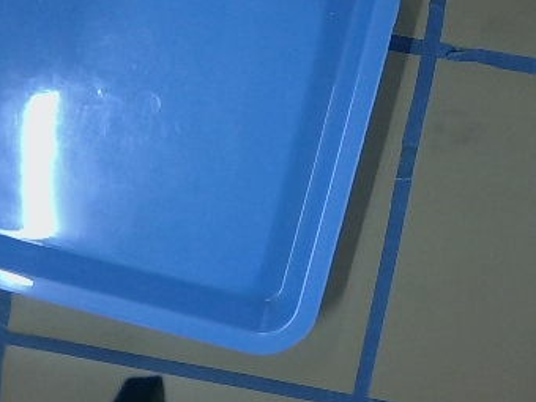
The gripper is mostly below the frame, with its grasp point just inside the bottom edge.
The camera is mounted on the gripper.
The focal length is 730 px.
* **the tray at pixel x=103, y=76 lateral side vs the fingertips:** left
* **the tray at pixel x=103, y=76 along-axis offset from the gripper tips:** 31.6 cm
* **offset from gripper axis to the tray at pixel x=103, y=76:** left 15.8 cm and up 5.4 cm
